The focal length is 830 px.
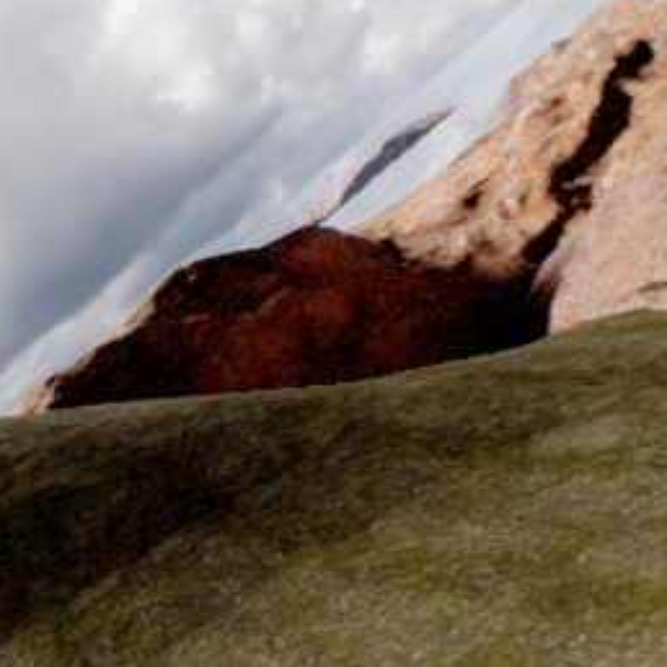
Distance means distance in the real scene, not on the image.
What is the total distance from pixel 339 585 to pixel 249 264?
22.4 metres

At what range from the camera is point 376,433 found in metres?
14.0

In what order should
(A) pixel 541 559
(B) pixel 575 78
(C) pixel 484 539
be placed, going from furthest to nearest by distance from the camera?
(B) pixel 575 78
(C) pixel 484 539
(A) pixel 541 559

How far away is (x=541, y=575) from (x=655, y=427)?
164 inches

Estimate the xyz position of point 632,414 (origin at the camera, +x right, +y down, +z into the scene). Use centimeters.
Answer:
(412, 123, 1282)

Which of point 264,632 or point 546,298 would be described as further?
point 546,298

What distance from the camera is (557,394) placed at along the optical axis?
568 inches

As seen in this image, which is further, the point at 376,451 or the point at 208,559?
the point at 376,451

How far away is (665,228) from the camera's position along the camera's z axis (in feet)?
69.3

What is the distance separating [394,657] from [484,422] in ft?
21.0

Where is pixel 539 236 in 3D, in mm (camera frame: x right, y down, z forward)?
(8278, -3941, 37772)

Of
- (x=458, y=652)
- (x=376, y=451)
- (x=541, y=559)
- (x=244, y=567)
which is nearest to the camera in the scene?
(x=458, y=652)

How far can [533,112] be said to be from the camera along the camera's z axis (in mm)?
50286

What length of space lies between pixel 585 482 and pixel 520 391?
4001 mm

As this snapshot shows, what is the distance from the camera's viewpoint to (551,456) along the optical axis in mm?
12094

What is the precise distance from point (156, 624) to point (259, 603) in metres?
1.32

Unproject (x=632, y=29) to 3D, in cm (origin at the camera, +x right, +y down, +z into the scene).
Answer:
(1615, -1693, 5216)

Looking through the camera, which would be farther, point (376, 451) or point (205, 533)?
point (376, 451)

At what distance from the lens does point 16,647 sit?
9.94m

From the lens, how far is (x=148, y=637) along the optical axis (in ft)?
31.6

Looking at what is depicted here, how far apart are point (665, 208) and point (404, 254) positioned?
63.8ft

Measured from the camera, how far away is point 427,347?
103 ft

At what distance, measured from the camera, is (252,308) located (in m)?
30.4
